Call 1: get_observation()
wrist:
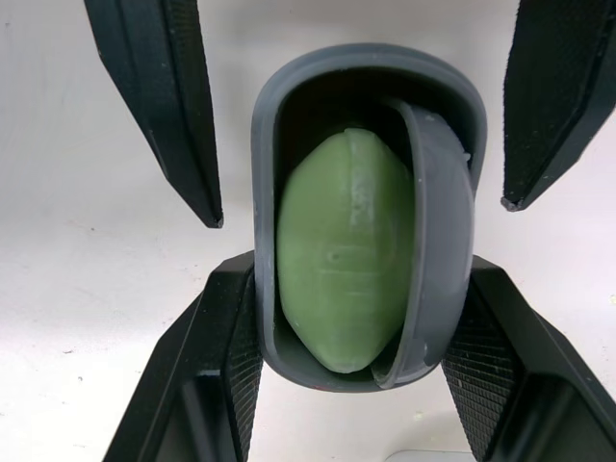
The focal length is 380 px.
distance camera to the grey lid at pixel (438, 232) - 60mm
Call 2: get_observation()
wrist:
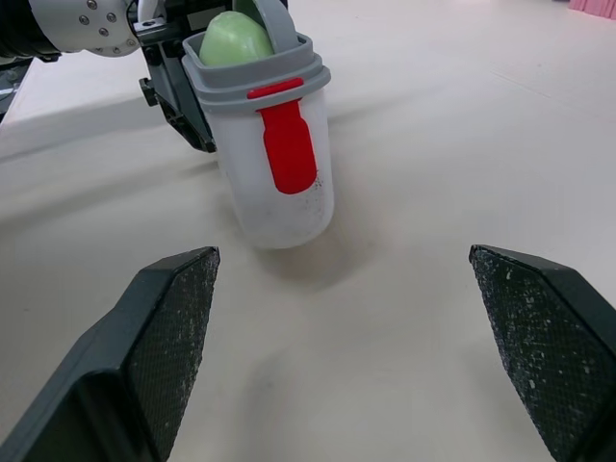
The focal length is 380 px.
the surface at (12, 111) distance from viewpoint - 333mm
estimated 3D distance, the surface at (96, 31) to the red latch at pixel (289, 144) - 194mm
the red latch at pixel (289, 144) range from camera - 126mm
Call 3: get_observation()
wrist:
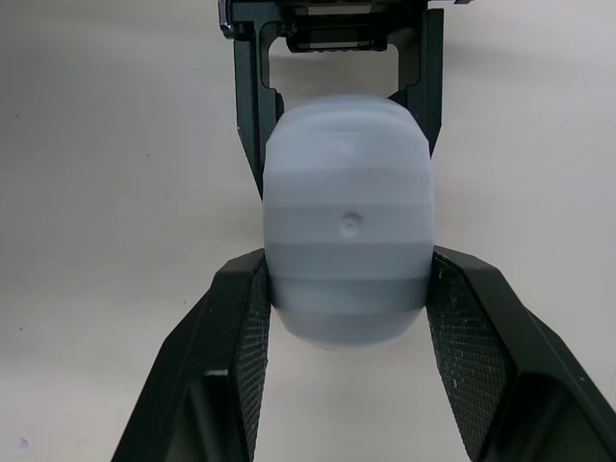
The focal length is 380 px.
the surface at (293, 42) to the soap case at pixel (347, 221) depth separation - 56mm
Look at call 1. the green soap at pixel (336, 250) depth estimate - 61mm
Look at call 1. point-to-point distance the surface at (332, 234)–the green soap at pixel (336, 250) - 3mm
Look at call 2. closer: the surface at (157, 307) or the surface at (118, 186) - the surface at (157, 307)
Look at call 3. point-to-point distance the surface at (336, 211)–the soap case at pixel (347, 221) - 3mm
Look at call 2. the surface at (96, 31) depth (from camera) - 235mm
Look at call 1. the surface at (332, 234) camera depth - 61mm
